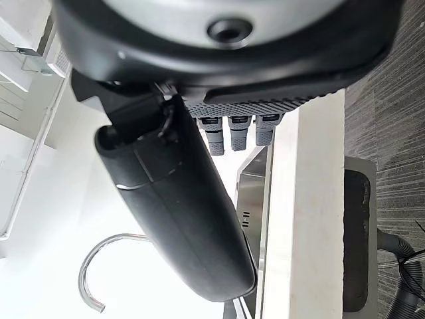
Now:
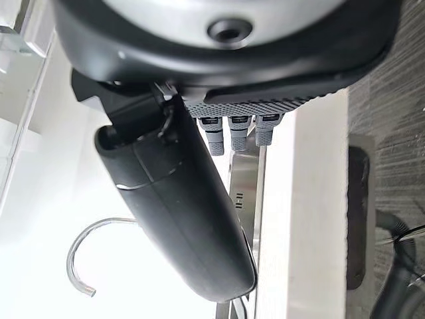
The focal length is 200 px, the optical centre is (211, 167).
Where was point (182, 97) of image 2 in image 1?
on the gripper
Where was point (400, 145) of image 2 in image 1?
[406, 166]
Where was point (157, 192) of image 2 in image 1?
on the gripper
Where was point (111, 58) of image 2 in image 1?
on the gripper
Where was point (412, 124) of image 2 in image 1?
[417, 145]
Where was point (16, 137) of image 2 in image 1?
[32, 152]
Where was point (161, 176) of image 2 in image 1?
on the gripper
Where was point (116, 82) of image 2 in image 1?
on the gripper
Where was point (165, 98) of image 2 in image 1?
on the gripper
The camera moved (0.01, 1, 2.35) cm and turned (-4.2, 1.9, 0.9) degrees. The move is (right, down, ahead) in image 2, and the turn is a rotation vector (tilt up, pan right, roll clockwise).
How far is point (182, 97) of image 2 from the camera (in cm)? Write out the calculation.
Same point in image 1: it moves with the camera, so can't triangulate
Depth by eye ≈ 6.8 cm
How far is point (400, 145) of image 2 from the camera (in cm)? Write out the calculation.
Same point in image 1: (406, 166)
Lens distortion: small
Without the rotation = (406, 166) rotated by (4.2, -1.9, -0.9) degrees = (394, 149)
Disparity in x = 394 − 400 = -6 px, too small to triangulate
Depth by eye ≈ 77.7 cm
